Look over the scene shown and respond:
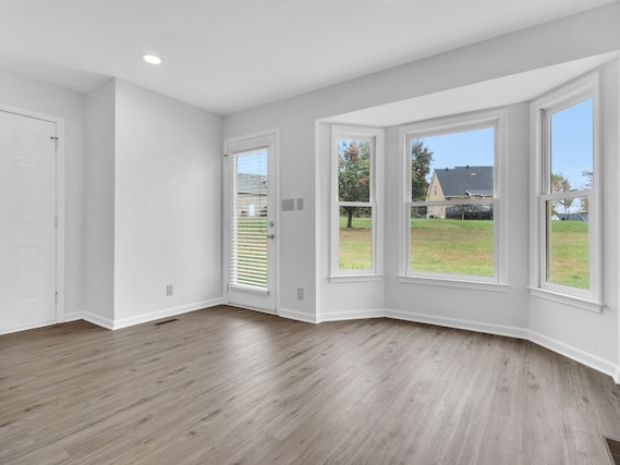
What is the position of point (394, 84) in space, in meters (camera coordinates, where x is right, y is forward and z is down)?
(0.83, 3.37, -1.45)

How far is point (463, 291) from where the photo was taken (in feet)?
12.0

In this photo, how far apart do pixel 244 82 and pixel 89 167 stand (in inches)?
79.2

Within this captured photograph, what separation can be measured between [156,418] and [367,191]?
3123 millimetres

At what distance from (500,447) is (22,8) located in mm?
4107

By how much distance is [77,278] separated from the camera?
13.2 ft

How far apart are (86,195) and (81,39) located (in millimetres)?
1741

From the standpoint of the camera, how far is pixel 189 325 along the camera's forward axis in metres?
3.85

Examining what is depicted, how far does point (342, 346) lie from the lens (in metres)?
3.15

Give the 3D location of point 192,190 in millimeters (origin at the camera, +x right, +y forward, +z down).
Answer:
(-1516, 4491, -548)

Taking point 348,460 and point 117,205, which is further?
point 117,205

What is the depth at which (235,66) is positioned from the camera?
339cm

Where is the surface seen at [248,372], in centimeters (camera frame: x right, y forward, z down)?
(-45, 259, 105)

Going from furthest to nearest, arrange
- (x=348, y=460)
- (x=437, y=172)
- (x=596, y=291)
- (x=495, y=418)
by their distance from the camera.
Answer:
(x=437, y=172) > (x=596, y=291) > (x=495, y=418) > (x=348, y=460)

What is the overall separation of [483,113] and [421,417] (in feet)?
9.81

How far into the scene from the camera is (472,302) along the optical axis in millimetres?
3608

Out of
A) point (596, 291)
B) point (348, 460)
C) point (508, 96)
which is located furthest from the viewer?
point (508, 96)

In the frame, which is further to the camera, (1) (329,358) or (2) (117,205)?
(2) (117,205)

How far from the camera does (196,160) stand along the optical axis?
454 cm

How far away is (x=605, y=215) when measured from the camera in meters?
2.56

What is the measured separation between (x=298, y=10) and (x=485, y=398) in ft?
9.67

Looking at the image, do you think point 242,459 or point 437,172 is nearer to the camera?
point 242,459

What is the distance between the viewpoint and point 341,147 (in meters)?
4.16
